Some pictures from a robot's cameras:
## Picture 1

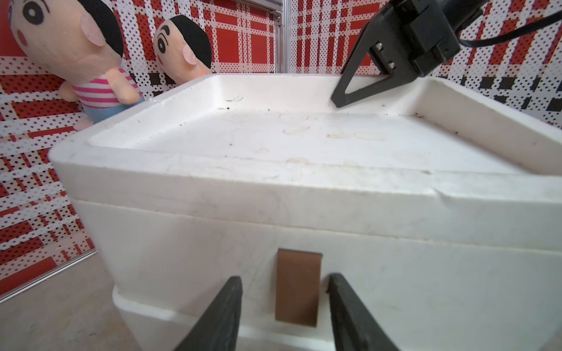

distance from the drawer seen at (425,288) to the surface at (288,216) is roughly 6.9 centimetres
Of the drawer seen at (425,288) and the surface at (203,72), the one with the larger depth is the surface at (203,72).
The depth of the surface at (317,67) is 63.0 centimetres.
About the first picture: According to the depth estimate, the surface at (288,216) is 8.3 centimetres from the camera.
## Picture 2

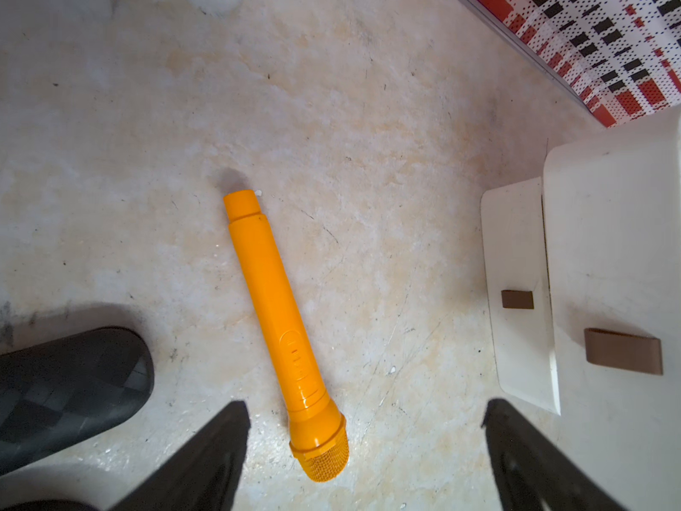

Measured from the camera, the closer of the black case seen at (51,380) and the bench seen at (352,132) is the black case.
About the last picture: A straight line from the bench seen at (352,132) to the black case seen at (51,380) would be 28.5 centimetres long.
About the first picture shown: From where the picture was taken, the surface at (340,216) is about 7.9 centimetres away.
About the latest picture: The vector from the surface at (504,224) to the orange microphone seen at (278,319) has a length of 29.3 centimetres.
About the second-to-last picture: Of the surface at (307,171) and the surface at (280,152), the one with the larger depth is the surface at (280,152).
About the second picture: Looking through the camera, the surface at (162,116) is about 23.5 centimetres away.
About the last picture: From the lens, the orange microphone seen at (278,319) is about 23.6 centimetres away.
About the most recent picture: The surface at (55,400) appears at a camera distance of 18.0 centimetres.
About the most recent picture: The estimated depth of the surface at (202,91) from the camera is 24.6 centimetres.
